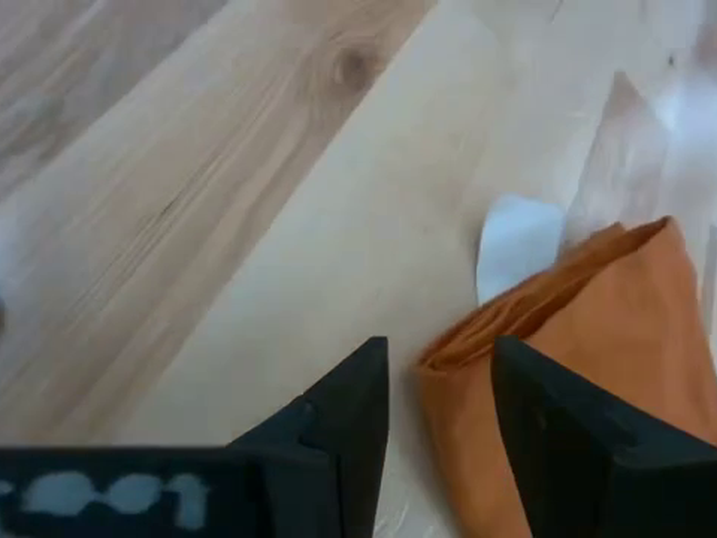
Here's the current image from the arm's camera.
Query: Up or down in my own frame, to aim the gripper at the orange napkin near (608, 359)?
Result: Go down.
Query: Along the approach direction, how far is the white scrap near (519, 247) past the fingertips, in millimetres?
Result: 64 mm more.
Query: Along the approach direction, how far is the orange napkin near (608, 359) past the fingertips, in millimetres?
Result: 42 mm more.
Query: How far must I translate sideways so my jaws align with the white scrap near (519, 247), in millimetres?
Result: Around 30 mm to the right.
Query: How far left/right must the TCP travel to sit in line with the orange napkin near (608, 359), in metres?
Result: Just about 0.057 m to the right.
